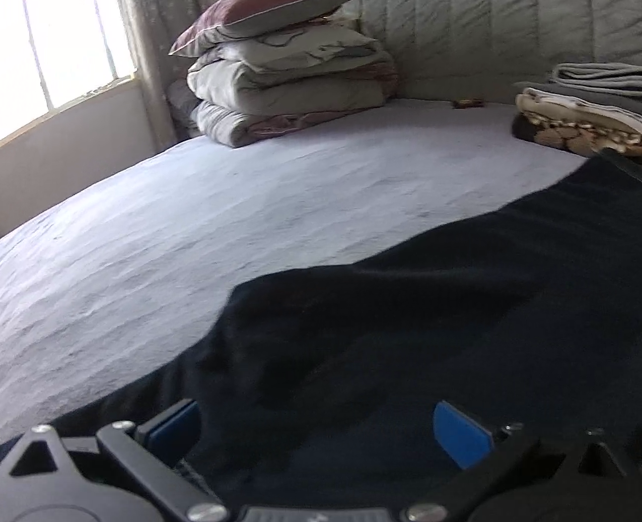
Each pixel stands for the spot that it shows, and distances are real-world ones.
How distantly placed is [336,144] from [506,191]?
1.292ft

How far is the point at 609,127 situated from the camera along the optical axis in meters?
0.393

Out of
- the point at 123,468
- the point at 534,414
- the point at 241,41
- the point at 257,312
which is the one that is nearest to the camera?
the point at 123,468

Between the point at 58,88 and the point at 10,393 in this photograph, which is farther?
the point at 58,88

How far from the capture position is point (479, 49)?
795 mm

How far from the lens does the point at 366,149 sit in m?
0.606

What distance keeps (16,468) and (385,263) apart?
8.95 inches

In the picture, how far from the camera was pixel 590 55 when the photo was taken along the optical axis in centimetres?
54.9

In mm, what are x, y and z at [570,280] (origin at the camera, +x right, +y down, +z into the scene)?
(161, 7, 205)

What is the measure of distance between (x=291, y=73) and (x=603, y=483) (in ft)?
3.201

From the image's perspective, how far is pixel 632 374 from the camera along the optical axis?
0.443 ft

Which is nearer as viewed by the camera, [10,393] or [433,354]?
[433,354]

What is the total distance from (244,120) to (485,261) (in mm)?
833

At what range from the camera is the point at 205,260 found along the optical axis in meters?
0.360

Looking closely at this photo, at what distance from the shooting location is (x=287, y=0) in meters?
0.764

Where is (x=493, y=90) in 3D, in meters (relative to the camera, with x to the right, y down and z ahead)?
(0.425, -0.440, 0.804)

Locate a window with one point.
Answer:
(33,55)

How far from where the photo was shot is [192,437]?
10.8 cm
